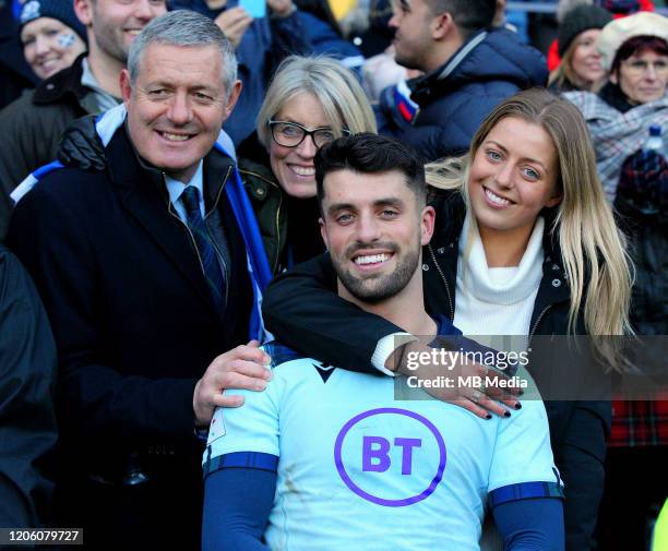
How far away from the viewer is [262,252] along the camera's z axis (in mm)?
4102

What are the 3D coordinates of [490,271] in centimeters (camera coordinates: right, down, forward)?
(55, -2, 388)

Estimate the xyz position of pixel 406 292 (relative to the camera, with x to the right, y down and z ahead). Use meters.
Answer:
(0.23, 0.06, 3.52)

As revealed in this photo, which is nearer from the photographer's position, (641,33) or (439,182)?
(439,182)

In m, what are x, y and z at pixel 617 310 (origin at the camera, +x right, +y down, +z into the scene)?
(0.98, 0.12, 3.80)

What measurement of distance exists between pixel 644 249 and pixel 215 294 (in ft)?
5.84

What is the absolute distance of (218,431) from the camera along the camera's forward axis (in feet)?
10.8

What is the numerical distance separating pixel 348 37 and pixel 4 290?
4329 millimetres

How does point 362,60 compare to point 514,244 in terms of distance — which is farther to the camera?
point 362,60

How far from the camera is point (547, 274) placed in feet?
12.5

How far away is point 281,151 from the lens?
4355mm

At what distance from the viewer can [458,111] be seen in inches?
179

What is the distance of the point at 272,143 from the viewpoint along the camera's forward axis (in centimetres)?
439

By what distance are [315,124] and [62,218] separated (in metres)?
1.13

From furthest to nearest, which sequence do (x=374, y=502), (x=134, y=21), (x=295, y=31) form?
(x=295, y=31)
(x=134, y=21)
(x=374, y=502)

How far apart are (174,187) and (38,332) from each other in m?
0.74

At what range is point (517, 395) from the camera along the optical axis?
340cm

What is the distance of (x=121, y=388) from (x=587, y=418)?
5.16 feet

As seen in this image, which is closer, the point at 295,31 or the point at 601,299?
the point at 601,299

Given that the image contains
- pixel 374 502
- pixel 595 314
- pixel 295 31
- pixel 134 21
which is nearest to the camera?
pixel 374 502

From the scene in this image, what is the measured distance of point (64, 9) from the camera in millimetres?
5957

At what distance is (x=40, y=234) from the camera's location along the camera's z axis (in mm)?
3729

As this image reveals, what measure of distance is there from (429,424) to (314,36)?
12.3ft
